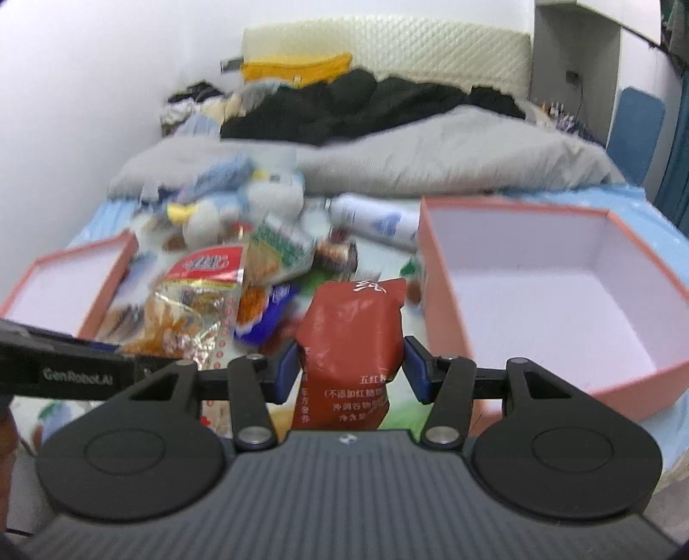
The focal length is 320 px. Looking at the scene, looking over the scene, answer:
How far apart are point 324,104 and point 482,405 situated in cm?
84.1

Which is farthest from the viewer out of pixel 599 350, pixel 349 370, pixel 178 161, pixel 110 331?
pixel 178 161

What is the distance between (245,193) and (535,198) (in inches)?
24.21

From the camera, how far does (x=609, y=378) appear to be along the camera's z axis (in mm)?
282

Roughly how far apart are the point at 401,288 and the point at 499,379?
7.9 centimetres

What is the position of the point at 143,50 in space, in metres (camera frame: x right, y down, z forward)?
(-1.141, -1.189, 1.165)

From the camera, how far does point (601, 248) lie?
40.9cm

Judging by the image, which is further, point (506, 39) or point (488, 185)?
point (506, 39)

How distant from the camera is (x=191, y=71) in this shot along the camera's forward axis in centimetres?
169.4

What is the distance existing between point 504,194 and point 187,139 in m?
0.984

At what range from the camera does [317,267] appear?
477 mm

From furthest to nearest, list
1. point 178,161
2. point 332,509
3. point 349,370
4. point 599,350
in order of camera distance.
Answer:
1. point 178,161
2. point 599,350
3. point 349,370
4. point 332,509

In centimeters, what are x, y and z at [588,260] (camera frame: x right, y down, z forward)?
(40.7, -1.1, 43.6)

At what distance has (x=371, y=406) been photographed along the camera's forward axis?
0.115m

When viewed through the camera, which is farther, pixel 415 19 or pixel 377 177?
pixel 415 19

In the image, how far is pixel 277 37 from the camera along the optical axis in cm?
152.0

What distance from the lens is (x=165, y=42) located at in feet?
4.363

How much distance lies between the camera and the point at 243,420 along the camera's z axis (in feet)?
0.199

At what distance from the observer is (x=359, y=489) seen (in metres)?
0.043

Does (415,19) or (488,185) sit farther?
(415,19)

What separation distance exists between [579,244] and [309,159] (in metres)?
0.537

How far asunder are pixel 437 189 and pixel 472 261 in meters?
0.226

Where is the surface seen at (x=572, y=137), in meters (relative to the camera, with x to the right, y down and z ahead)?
(0.610, -0.357, 0.670)
